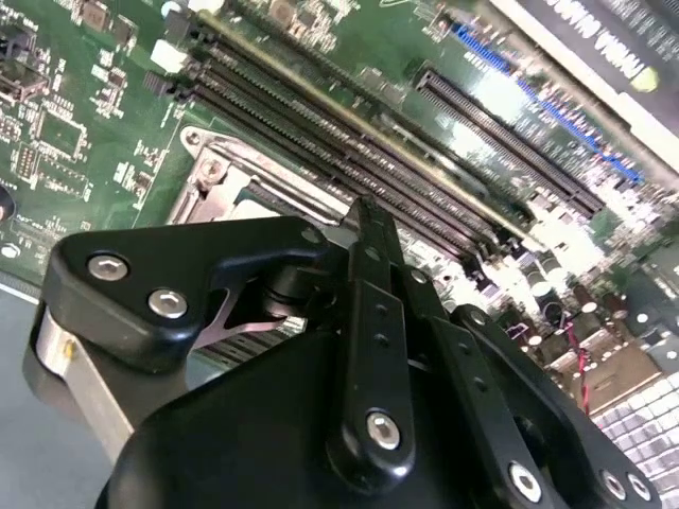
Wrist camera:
1. What's the distance from my viewpoint to the point at (87, 150)?
[A] 17 cm
[B] 8 cm
A
2. Please determine how far apart the point at (678, 276) and the point at (87, 150) are.
[A] 14 cm
[B] 25 cm
B
3. What's the distance to the point at (421, 273) from the camera position?
[A] 13 cm
[B] 21 cm
[C] 34 cm
A
4. Please report the distance between the lens and the point at (628, 334).
[A] 11 cm
[B] 19 cm
B
5. Give the depth of the point at (678, 276) relative to the camera.
[A] 32 cm
[B] 5 cm
[C] 17 cm
[D] 9 cm
C
6. Estimate the distance between the camera and the point at (327, 317).
[A] 35 cm
[B] 19 cm
[C] 10 cm
C
7. How far is the point at (560, 180) from me, looking through this camera?
[A] 9 cm
[B] 16 cm
B
8. distance from camera to the point at (438, 46)?
[A] 3 cm
[B] 14 cm
[C] 29 cm
[D] 7 cm
B
